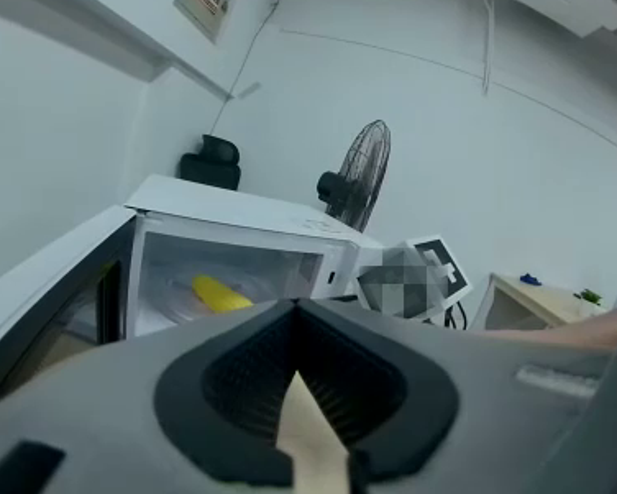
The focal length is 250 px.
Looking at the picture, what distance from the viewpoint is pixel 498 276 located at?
169.9cm

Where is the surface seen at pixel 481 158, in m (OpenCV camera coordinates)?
(1.271, -0.571, 1.528)

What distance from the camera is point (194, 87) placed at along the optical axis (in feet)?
3.684

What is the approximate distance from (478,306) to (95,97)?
274.0cm

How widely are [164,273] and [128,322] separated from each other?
0.217 meters

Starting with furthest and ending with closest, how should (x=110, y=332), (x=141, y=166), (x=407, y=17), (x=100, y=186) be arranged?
1. (x=407, y=17)
2. (x=141, y=166)
3. (x=100, y=186)
4. (x=110, y=332)

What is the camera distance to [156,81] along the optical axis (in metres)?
0.912

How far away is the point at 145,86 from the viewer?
2.947 ft

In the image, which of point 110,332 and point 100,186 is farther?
point 100,186

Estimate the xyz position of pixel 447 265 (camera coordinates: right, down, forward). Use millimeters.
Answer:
(124, 21, 215)

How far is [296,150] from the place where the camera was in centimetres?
163.5

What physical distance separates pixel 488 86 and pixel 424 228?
3.904ft

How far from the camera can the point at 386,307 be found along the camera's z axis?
0.690 feet

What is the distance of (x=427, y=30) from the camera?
4.240 feet

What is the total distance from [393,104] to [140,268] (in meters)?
1.762

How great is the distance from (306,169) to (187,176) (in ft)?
2.616

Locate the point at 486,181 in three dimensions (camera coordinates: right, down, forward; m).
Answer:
(1.309, -0.409, 1.569)

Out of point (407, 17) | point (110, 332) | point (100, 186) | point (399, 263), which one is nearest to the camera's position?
point (399, 263)

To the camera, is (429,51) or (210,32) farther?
(429,51)

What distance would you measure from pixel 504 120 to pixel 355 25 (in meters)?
1.344

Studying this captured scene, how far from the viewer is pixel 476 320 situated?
6.099 feet

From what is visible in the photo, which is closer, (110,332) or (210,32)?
(110,332)

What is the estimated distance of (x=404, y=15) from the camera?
127.2cm
